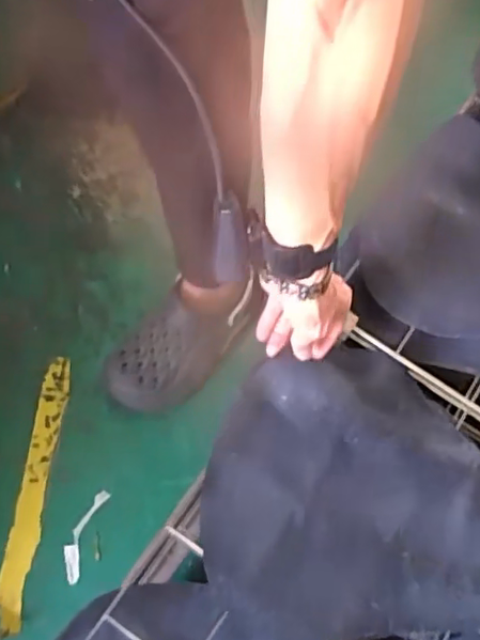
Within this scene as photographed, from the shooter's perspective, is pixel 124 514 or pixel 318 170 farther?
pixel 124 514

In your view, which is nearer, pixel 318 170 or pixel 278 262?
pixel 318 170

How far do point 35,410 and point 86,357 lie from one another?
0.108 metres

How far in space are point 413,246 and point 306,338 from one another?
0.240 m

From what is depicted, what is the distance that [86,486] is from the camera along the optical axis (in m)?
0.875

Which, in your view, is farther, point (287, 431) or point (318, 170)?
point (287, 431)

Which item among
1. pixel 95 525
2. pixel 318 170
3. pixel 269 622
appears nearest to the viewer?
pixel 318 170

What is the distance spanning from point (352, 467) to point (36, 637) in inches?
18.77

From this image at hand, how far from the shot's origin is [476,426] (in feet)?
2.421

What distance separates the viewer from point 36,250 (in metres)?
1.026

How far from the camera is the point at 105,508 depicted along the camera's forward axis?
864 millimetres

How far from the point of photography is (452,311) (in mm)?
743

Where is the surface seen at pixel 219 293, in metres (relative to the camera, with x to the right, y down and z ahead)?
(-0.031, -0.036, 0.924)

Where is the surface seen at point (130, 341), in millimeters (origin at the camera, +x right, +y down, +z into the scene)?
(-154, 32, 888)

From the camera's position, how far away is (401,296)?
2.441 ft

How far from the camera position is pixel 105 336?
0.963m

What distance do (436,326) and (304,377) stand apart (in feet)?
0.568

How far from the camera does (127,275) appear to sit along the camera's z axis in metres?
1.015

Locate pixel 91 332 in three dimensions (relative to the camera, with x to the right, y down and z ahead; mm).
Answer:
(-227, 22, 963)

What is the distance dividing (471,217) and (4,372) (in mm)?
682

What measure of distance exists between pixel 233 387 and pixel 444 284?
342mm

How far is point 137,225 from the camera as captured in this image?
1.049 m

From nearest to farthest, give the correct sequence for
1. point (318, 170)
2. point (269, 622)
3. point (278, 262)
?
1. point (318, 170)
2. point (278, 262)
3. point (269, 622)
